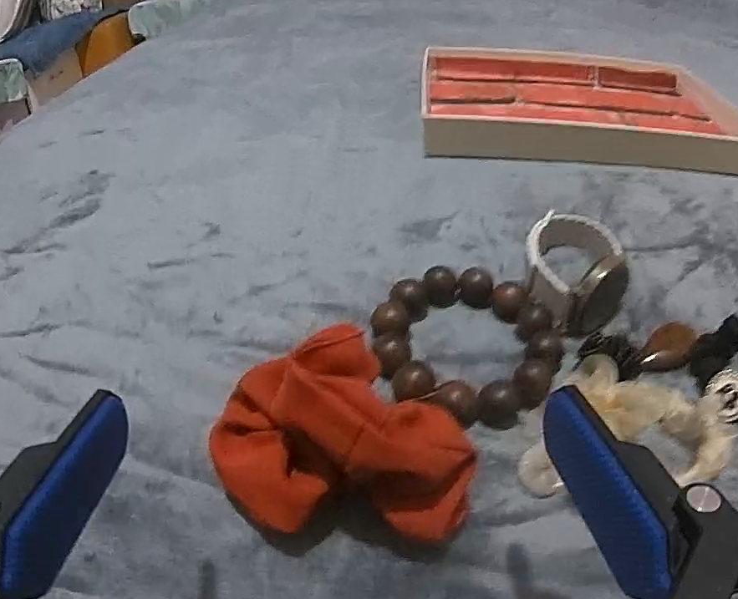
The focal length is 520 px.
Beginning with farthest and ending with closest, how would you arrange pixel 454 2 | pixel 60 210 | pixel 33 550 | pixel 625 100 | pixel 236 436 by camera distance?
pixel 454 2
pixel 625 100
pixel 60 210
pixel 236 436
pixel 33 550

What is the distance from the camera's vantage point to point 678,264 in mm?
276

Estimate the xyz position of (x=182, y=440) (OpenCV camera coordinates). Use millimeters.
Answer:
(-78, 62, 205)

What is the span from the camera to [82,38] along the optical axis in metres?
1.549

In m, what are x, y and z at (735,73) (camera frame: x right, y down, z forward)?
(0.595, -0.333, 0.609)

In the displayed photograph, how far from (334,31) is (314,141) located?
0.446 metres

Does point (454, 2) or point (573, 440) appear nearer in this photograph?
point (573, 440)

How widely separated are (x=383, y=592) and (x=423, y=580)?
0.047ft

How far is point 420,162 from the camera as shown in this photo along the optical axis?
391 mm

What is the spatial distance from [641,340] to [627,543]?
0.635ft

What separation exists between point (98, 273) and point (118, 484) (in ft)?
0.525

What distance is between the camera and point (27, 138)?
49.7 cm

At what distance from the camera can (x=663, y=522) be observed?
0.069m

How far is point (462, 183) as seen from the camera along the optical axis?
0.361 m

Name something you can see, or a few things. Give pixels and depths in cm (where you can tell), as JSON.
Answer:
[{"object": "cream scrunchie", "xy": [658, 419]}, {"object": "watch", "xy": [578, 265]}, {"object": "orange scrunchie", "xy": [344, 449], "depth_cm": 14.1}, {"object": "brown bead bracelet", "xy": [465, 344]}]

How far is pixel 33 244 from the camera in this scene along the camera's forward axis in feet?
1.061

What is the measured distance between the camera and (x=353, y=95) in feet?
1.685

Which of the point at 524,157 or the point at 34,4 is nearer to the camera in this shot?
the point at 524,157
